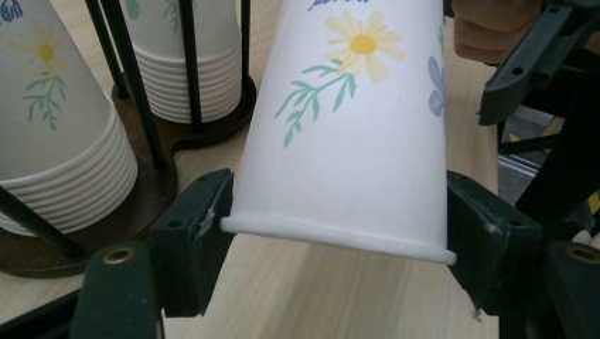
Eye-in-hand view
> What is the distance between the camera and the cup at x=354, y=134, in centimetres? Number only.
5.9
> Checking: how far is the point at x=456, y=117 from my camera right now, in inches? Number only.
11.8
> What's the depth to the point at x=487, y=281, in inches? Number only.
2.5
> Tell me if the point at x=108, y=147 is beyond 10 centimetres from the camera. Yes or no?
yes
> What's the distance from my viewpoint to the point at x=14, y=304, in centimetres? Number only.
14.5
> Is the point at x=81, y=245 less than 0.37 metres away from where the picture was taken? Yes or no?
yes
